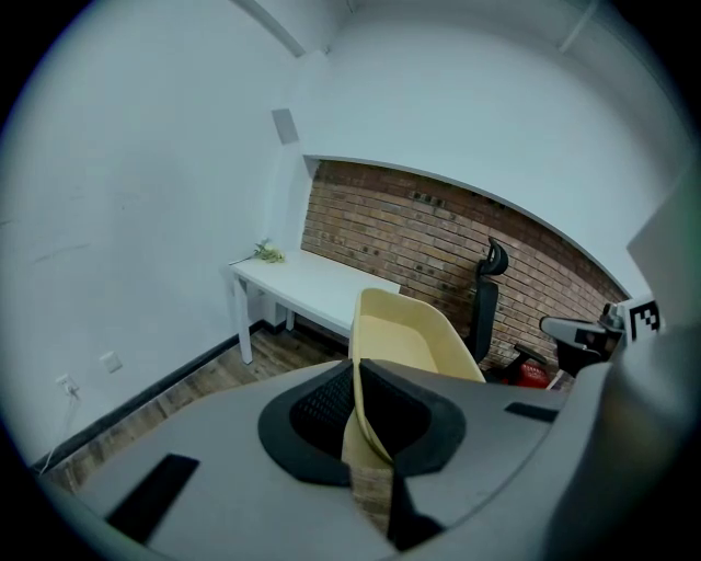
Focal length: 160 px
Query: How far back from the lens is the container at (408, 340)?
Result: 0.182m
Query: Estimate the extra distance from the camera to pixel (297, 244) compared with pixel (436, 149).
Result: 0.542m
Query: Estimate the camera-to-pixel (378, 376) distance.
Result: 0.085m
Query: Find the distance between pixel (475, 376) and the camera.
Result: 0.125m
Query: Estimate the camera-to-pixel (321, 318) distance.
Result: 0.578m
